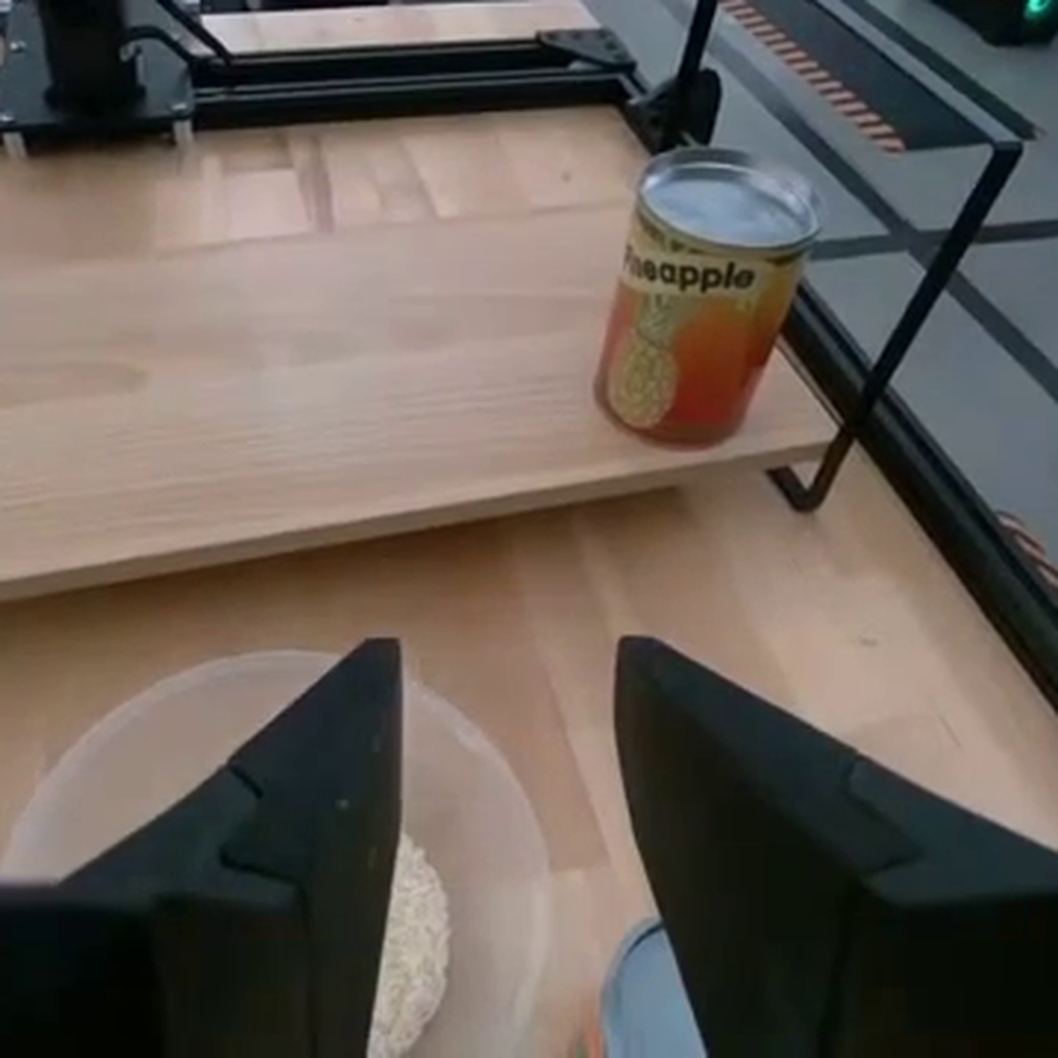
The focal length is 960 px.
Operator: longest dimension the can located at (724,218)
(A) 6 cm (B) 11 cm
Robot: B
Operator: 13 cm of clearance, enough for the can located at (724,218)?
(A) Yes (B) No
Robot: A
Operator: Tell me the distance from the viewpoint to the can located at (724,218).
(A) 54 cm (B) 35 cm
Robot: B
